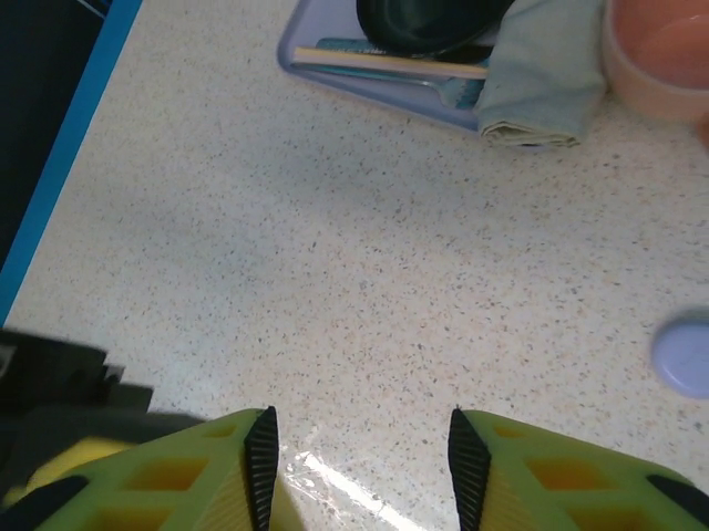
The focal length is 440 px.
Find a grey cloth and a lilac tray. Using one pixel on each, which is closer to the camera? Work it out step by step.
Grey cloth: at (545, 85), depth ≈ 31.2 cm
Lilac tray: at (316, 19), depth ≈ 44.3 cm
Depths: 31.2 < 44.3
Answer: grey cloth
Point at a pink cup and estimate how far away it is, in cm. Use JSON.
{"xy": [656, 39], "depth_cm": 30.9}
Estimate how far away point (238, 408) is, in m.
0.41
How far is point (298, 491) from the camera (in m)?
0.38
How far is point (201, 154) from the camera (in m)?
0.48
